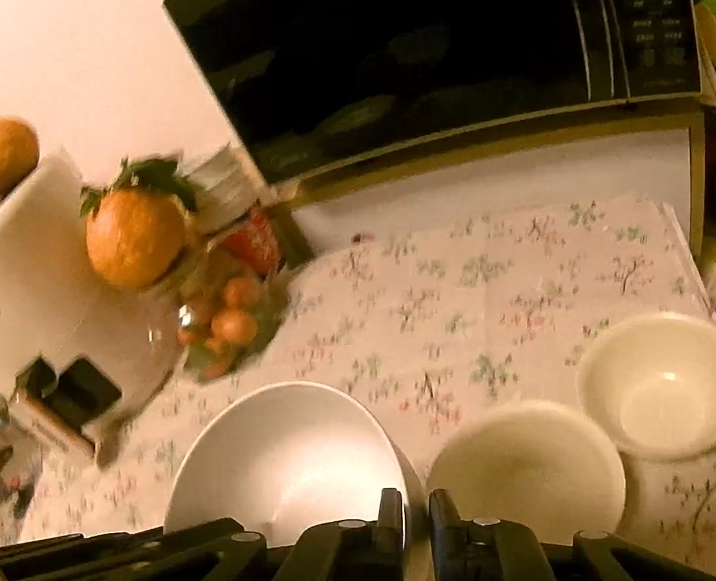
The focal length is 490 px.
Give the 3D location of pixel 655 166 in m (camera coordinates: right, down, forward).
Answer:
(0.317, -0.151, 0.461)

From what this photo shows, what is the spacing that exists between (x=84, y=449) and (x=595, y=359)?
0.506 m

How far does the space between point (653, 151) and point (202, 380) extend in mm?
546

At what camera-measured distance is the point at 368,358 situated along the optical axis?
0.442m

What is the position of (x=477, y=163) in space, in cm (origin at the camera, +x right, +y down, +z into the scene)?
(12.5, -14.0, 51.2)

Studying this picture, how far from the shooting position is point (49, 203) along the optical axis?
45.3cm

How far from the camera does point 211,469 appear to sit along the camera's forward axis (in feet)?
0.602

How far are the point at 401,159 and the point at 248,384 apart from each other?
290 millimetres

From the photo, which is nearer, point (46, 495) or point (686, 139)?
point (686, 139)

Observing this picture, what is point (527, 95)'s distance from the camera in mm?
404

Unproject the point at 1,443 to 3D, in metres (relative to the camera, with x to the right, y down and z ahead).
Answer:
(-1.281, 0.456, 1.350)

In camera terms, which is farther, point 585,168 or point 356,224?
point 356,224

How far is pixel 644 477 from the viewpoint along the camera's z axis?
0.259m

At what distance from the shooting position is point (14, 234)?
41.2 cm

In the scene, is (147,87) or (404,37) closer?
(404,37)

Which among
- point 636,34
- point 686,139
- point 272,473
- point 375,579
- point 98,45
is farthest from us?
point 98,45

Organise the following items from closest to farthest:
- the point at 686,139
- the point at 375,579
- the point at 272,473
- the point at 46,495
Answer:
the point at 375,579 < the point at 272,473 < the point at 686,139 < the point at 46,495

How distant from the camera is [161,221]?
0.431m

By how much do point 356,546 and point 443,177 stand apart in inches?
19.10

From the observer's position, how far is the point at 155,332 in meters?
0.488

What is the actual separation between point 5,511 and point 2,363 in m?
0.644

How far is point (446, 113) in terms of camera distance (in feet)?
1.427

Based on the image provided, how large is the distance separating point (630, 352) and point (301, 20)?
0.381m
